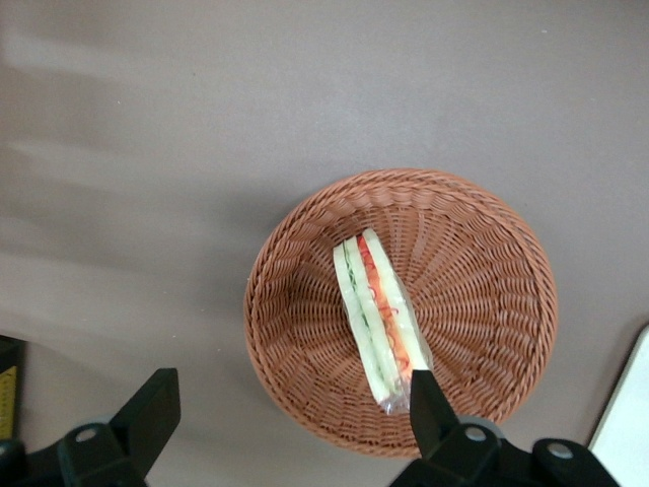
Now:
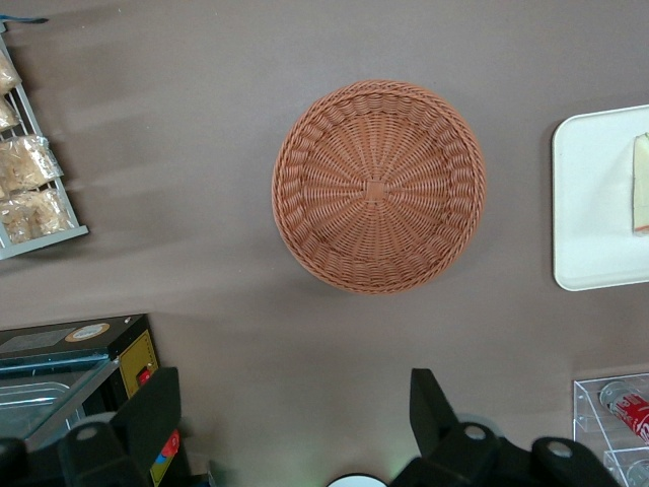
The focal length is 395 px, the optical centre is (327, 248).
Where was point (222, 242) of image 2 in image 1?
[164, 292]
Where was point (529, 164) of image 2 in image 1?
[598, 351]
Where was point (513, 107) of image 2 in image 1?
[610, 274]
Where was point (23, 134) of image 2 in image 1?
out of view
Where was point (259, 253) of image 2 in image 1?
[207, 324]
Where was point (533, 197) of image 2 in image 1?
[585, 392]
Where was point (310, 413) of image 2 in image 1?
out of view
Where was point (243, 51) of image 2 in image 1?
[292, 56]
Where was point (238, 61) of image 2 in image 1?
[280, 67]
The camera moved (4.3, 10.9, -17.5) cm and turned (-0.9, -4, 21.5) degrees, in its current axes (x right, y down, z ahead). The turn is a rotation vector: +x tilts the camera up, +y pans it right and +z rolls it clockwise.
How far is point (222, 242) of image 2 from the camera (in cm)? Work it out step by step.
Match in image 1: (164, 292)
Lens distortion: small
With the camera's turn undone = (164, 292) rotated by (0.9, 4, -21.5) degrees = (221, 335)
Shift in y = 335 − 242 = 93 px
Pixels from centre = 335 − 248 = 87 px
Depth = (focal length × move down − pixels from centre × move ahead) / shift = (395 × 10.9 − 87 × (-17.5)) / 93 = (4305.5 − (-1522.5)) / 93 = 5828 / 93 = 62.7 cm
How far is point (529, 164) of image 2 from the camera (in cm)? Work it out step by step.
Match in image 1: (598, 351)
Lens distortion: small
With the camera's turn undone = (598, 351) rotated by (0.9, 4, -21.5) degrees = (659, 233)
Shift in x = 659 − 529 = 130 px
Pixels from centre = 659 − 327 = 332 px
Depth = (focal length × move right − pixels from centre × move ahead) / shift = (395 × 4.3 − 332 × (-17.5)) / 130 = (1698.5 − (-5810)) / 130 = 7508.5 / 130 = 57.8 cm
